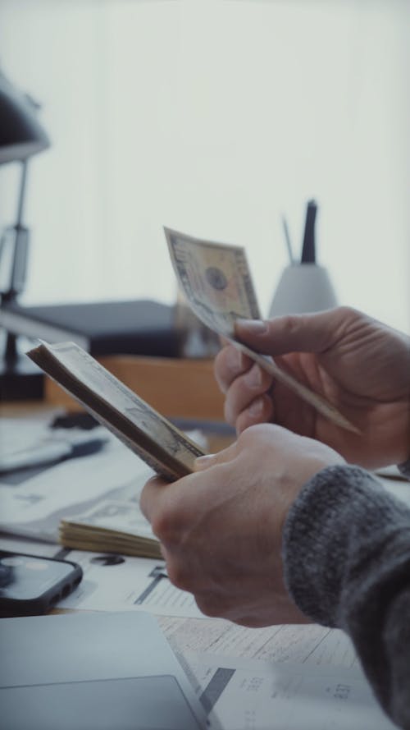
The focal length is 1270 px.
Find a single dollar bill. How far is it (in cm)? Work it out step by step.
Pixel: (231, 303)
Edge pixels: (166, 227), (354, 431)
Apparent size = sqrt((354 - 166)**2 + (431 - 227)**2) = 277 px
Physical size ~ 14.5 cm
Depth = focal length * physical size / apparent size = 1270 * 14.5 / 277 = 66.5 cm
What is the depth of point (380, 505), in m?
0.44
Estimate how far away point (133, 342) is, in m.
0.88
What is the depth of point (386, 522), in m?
0.44
